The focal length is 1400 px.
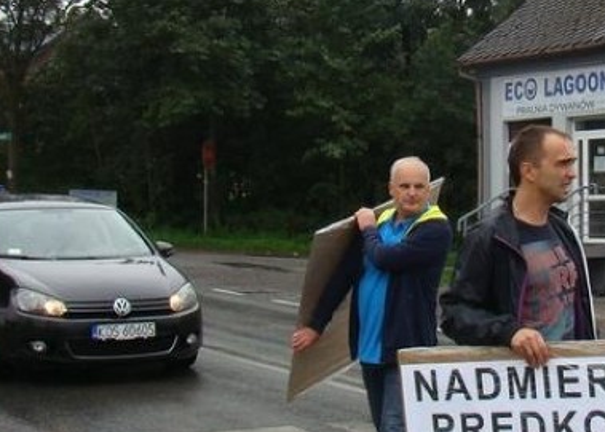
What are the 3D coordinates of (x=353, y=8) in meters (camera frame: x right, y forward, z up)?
(1.56, 42.80, 6.29)

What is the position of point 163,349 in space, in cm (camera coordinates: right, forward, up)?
(-117, 1187, -113)

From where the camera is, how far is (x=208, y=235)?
42113mm

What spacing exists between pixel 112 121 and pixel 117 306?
3435 cm

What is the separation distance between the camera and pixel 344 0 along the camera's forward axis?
42577 millimetres

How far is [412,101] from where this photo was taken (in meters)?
40.9

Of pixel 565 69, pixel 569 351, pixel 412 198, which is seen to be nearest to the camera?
pixel 569 351

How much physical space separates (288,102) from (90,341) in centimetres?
3150

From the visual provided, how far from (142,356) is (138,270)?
0.90 metres

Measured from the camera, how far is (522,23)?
28.8m

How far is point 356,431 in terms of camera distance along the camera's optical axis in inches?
372

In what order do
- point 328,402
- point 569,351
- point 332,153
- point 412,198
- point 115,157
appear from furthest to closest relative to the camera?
point 115,157 → point 332,153 → point 328,402 → point 412,198 → point 569,351

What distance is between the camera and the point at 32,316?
11.5 meters

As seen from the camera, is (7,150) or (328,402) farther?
(7,150)

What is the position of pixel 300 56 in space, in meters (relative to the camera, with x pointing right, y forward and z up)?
(-0.03, 41.65, 4.70)

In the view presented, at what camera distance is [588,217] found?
26.4 metres

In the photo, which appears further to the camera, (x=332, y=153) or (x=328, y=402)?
(x=332, y=153)

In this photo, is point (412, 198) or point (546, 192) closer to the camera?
point (546, 192)

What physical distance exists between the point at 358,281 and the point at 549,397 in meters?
2.58

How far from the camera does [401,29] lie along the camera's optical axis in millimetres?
44503

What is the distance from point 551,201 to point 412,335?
6.36ft

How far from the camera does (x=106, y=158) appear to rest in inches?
1929

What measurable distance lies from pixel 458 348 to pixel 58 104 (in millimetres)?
45707
